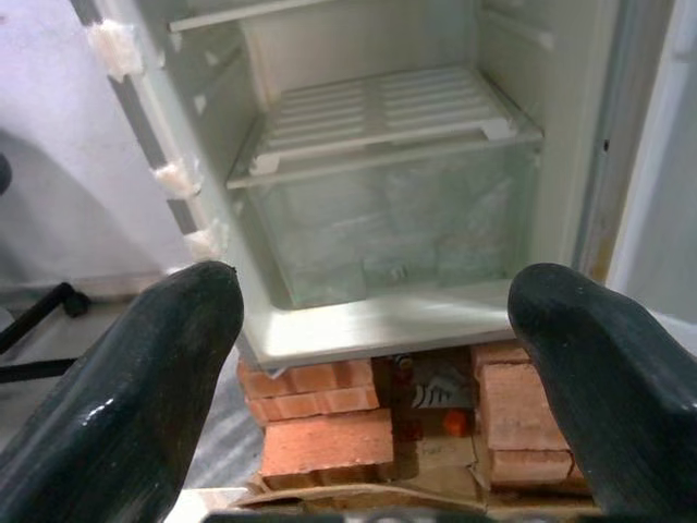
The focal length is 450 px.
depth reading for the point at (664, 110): 28.4cm.
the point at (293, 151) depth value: 52.7cm.
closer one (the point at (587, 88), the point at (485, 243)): The point at (587, 88).
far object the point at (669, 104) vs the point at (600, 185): The point at (600, 185).
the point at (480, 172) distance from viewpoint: 54.3cm.
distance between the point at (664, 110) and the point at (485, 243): 34.1cm.
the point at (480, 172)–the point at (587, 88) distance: 15.9cm.
